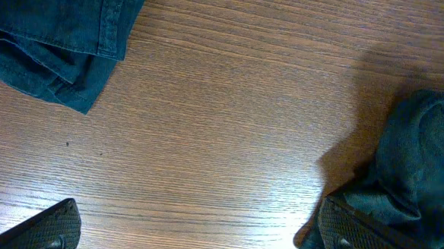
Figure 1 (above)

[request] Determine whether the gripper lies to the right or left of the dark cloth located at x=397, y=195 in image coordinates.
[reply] left
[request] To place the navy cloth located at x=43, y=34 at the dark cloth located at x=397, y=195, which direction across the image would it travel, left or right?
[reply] right
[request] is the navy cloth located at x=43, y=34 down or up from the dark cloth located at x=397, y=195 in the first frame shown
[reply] up
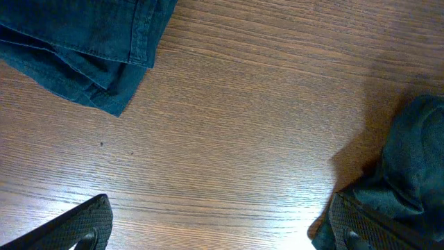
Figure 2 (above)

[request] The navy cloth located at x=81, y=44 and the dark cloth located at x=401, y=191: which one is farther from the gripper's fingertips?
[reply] the dark cloth
